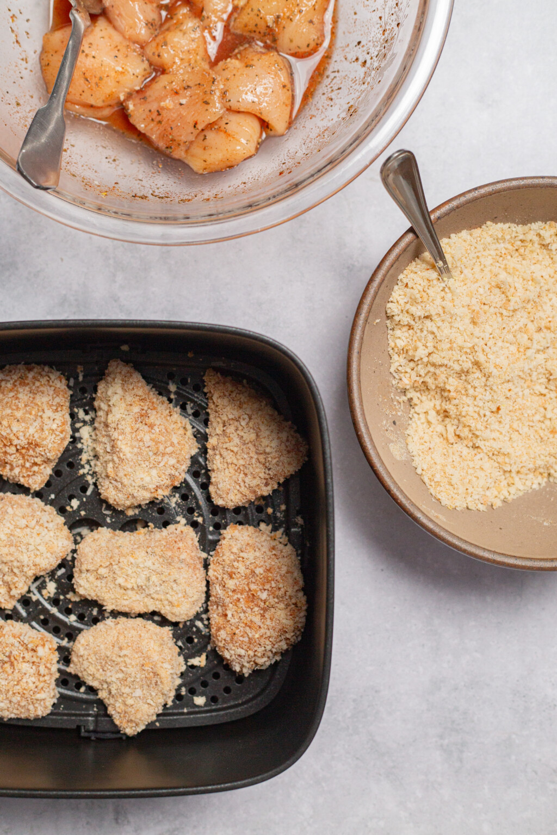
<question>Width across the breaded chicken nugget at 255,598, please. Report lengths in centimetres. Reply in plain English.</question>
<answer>Measured across, the breaded chicken nugget at 255,598 comes to 4.7 cm.</answer>
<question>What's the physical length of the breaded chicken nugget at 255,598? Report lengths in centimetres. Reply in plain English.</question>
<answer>The estimated length of the breaded chicken nugget at 255,598 is 7.0 cm.</answer>
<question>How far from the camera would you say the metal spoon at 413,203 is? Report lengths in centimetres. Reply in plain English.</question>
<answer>The camera is separated from the metal spoon at 413,203 by 41.6 cm.</answer>
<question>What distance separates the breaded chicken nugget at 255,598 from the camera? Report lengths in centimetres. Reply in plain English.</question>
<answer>The scene depth at the breaded chicken nugget at 255,598 is 45.1 cm.</answer>
